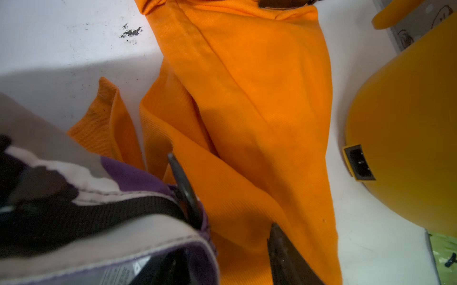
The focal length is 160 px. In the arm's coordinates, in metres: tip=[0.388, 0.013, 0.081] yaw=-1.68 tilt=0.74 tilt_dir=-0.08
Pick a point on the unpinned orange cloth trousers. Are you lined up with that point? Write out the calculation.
Unpinned orange cloth trousers: at (235, 106)
Spot straight below the gripper: (229, 214)
Error right in the image ~ 0.005 m
Error up in the image ~ 0.084 m
Image right, in the arm's axes = (cos(yaw), sin(yaw)) = (cos(-1.68), sin(-1.68)) = (-0.109, -0.994)
Image up, in the arm's axes = (-sin(yaw), cos(yaw)) = (0.994, -0.109)
Move = error right * image right + error up * image up = 0.005 * (-0.109, -0.994) + 0.084 * (0.994, -0.109) = (0.083, -0.014) m
Target = tip + move = (0.388, 0.013) + (0.083, -0.014) = (0.471, -0.001) m
Distance to move = sqrt(0.083**2 + (-0.014)**2) = 0.084 m
Lined up (within 0.02 m)? 0.084 >= 0.02, so no
